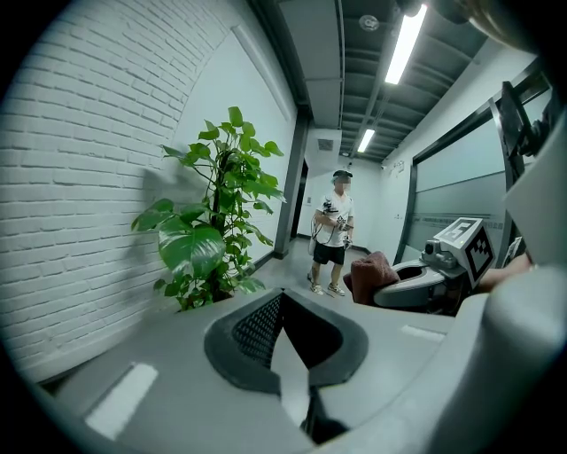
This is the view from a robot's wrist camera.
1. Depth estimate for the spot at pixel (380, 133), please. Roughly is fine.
263 centimeters
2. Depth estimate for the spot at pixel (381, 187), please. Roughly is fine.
386 centimeters
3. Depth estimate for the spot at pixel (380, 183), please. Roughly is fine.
394 centimeters
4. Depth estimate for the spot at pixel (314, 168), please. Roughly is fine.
465 centimeters
